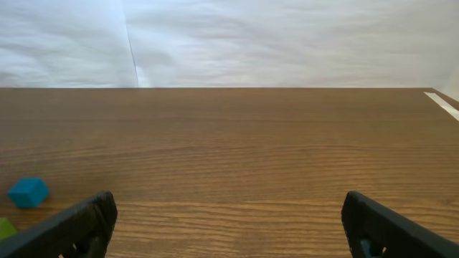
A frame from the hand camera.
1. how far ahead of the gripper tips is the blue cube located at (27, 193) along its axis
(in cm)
That'd be 14.3 cm.
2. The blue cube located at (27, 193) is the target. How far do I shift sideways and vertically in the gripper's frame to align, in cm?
Shift 25.5 cm to the left and 13.4 cm down.
